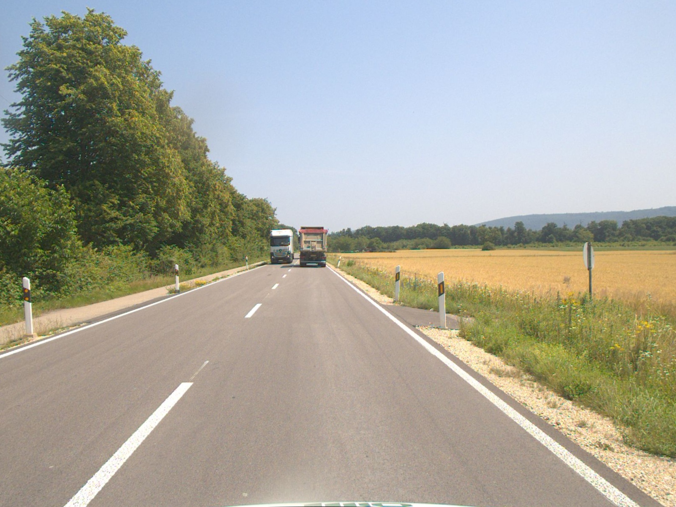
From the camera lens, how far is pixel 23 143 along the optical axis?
41212mm

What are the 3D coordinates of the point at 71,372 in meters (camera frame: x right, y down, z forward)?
(-3.52, 1.49, 8.94)

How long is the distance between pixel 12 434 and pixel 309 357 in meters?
4.62

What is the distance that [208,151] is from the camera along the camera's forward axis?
70.4 metres

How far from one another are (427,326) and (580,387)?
645 cm

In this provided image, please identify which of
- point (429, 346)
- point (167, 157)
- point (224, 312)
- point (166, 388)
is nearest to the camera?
point (166, 388)

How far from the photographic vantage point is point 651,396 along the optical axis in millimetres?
6854

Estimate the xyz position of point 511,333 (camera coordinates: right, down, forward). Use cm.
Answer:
(292, 129, 1156)

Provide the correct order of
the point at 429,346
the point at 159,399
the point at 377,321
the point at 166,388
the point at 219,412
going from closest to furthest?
1. the point at 219,412
2. the point at 159,399
3. the point at 166,388
4. the point at 429,346
5. the point at 377,321

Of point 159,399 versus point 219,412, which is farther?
point 159,399

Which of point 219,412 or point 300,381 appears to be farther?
point 300,381

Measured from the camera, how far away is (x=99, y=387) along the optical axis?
780 centimetres

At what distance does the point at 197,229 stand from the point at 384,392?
5750 cm

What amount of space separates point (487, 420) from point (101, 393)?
13.5 ft

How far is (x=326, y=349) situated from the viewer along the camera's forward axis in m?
10.7

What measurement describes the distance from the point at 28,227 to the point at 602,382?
68.2 ft

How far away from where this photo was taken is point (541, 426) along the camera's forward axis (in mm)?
6090

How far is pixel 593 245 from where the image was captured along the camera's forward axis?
1521cm

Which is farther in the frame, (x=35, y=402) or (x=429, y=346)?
(x=429, y=346)

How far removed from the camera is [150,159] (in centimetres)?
4705

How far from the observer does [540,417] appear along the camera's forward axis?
6301mm

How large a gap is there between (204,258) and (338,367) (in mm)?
56462

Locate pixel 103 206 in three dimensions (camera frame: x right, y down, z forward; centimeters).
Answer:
(-1353, -256, 3907)
